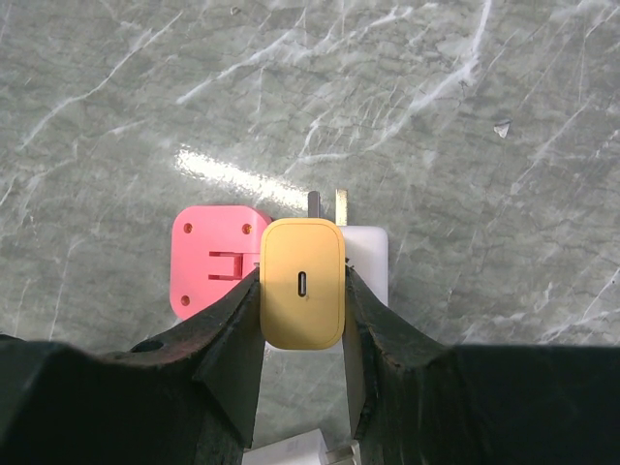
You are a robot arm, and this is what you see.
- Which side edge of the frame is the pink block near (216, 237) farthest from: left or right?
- Right.
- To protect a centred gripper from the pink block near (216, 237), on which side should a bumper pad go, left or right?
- Left.
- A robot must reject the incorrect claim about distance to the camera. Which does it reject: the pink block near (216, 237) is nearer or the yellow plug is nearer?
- The pink block is nearer.
